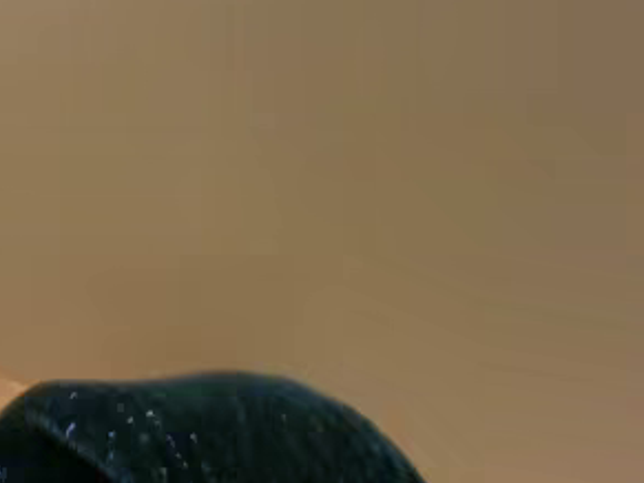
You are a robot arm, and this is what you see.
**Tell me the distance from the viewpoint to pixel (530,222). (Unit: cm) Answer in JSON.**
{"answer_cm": 37.8}

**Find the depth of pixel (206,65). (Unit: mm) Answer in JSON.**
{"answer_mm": 409}

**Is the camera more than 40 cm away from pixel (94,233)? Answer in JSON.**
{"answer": true}

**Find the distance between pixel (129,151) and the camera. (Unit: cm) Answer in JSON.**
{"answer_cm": 48.1}

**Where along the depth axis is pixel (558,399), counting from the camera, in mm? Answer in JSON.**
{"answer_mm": 439}

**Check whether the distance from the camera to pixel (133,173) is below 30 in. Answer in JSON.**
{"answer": true}

